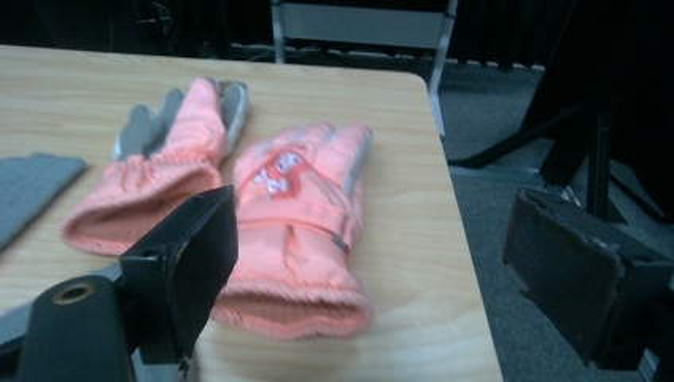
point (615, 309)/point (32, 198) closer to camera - Point (615, 309)
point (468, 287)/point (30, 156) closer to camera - Point (468, 287)
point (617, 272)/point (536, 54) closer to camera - Point (617, 272)
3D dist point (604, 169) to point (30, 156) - 128.3cm
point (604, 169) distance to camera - 101.8cm
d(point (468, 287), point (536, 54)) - 221.5cm
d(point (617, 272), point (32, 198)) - 34.1cm
